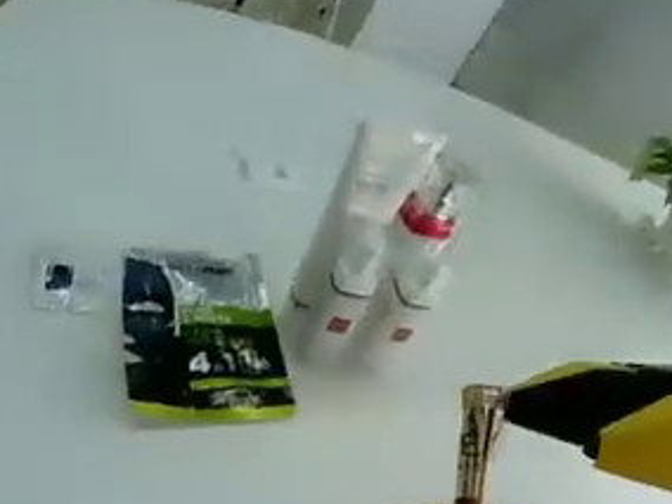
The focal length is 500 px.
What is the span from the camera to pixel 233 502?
0.27 meters

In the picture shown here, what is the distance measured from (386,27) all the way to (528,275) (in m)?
2.32

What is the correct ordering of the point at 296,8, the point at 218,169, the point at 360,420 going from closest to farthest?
the point at 360,420, the point at 218,169, the point at 296,8

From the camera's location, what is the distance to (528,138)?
1141 mm

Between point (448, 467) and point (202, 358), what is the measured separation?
19.3cm

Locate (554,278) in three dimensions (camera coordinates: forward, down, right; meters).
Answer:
(0.634, 0.034, 0.296)

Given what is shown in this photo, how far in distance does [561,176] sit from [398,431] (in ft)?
2.86

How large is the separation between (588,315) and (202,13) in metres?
0.87

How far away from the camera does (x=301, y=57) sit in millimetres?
888

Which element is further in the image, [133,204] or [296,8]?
[296,8]

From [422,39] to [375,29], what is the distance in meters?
0.28

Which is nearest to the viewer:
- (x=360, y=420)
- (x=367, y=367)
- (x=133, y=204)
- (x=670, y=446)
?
(x=670, y=446)

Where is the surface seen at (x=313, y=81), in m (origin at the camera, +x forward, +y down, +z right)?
(0.809, -0.283, -0.048)

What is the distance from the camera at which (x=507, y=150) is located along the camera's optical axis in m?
0.98

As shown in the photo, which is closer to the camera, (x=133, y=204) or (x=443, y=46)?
(x=133, y=204)

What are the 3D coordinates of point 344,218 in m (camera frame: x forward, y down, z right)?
(0.318, -0.021, 0.005)

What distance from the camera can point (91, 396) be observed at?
28.3 centimetres

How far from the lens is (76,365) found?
29.3 centimetres

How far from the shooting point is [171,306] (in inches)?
14.01

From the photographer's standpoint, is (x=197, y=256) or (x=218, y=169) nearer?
(x=197, y=256)

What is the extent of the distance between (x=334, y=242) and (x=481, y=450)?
9.11 inches

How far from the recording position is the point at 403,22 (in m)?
2.54

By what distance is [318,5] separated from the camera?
349.2 centimetres
